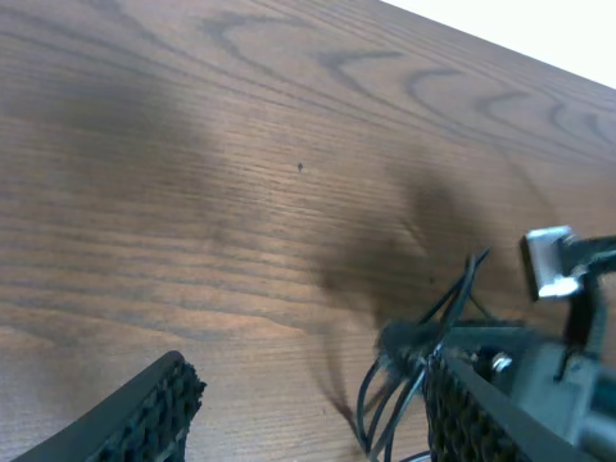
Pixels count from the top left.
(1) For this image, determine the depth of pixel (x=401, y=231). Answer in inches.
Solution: 14.8in.
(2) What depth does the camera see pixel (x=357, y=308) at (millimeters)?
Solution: 333mm.
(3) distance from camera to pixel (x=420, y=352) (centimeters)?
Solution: 22.0cm.
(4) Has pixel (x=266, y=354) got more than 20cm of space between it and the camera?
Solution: Yep.
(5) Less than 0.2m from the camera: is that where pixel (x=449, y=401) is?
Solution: Yep.
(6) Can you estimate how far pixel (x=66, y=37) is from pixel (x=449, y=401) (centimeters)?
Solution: 33.1cm.
